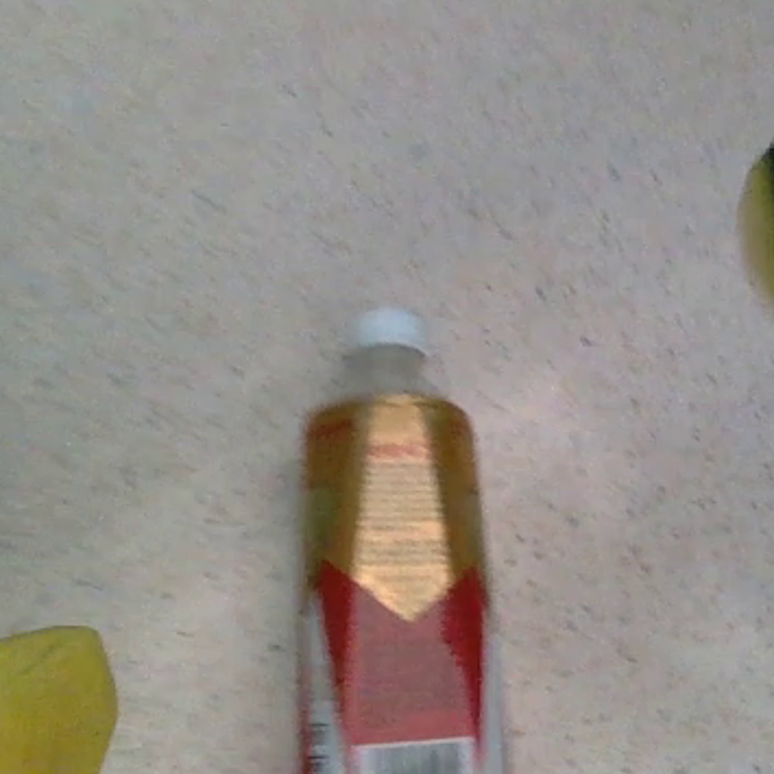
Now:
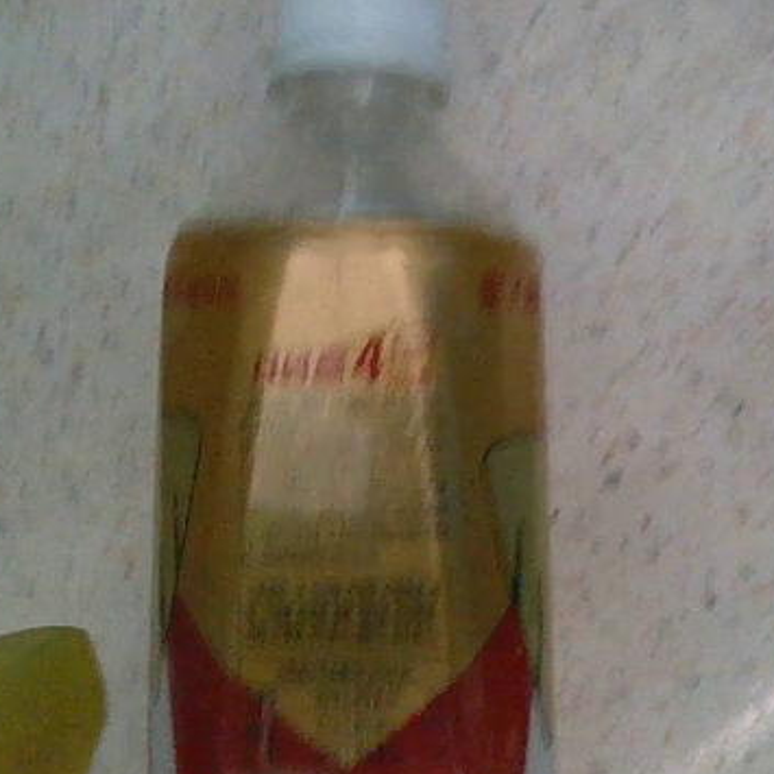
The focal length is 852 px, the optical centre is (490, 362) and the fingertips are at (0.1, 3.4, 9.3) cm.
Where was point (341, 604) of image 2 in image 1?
[402, 548]
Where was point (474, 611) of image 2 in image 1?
[459, 556]
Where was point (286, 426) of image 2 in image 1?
[375, 475]
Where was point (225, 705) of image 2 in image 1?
[352, 595]
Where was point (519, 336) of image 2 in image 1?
[467, 451]
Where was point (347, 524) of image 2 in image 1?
[403, 515]
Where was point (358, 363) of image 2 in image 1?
[404, 450]
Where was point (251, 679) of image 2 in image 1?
[364, 582]
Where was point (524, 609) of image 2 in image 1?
[479, 570]
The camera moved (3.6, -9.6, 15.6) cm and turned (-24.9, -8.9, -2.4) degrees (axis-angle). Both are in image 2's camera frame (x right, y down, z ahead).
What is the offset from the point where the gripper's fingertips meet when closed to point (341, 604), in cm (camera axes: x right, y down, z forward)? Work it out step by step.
Same point in image 1: (402, 548)
Lens distortion: small
Without the rotation = (402, 548) rotated by (24.9, 8.9, 2.4) degrees = (537, 170)
Shift in y = 170 - 604 = -434 px
Pixels from centre = 170 - 362 = -192 px
Depth = (focal length * move down - pixels from centre * move ahead) / shift = (852 * (-9.6) - (-192) * 15.6) / (-434) = (-8179.2 - (-2995.2)) / (-434) = -5184 / (-434) = 11.9 cm
Right of the camera = (x - centre x) * depth / focal length = (341 - 490) * 11.9 / 852 = -2.1 cm
Down from the camera = (y - centre y) * depth / focal length = (604 - 362) * 11.9 / 852 = 3.4 cm
Offset = (right, down, depth) - fingertips = (-2.1, 3.4, 11.9) - (0.1, 3.4, 9.3) = (-2.2, 0.0, 2.6) cm
Between the fingers? no
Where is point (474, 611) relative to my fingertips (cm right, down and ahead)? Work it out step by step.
Same point in image 1: (459, 556)
Lens distortion: small
Without the rotation = (459, 556) rotated by (24.9, 8.9, 2.4) degrees = (594, 181)
Shift in y = 181 - 611 = -430 px
Pixels from centre = 181 - 362 = -181 px
Depth = (focal length * move down - pixels from centre * move ahead) / shift = (852 * (-9.6) - (-181) * 15.6) / (-430) = (-8179.2 - (-2823.6)) / (-430) = -5355.6 / (-430) = 12.5 cm
Right of the camera = (x - centre x) * depth / focal length = (474 - 490) * 12.5 / 852 = -0.2 cm
Down from the camera = (y - centre y) * depth / focal length = (611 - 362) * 12.5 / 852 = 3.7 cm
Offset = (right, down, depth) - fingertips = (-0.2, 3.7, 12.5) - (0.1, 3.4, 9.3) = (-0.3, 0.3, 3.2) cm
Between the fingers? no
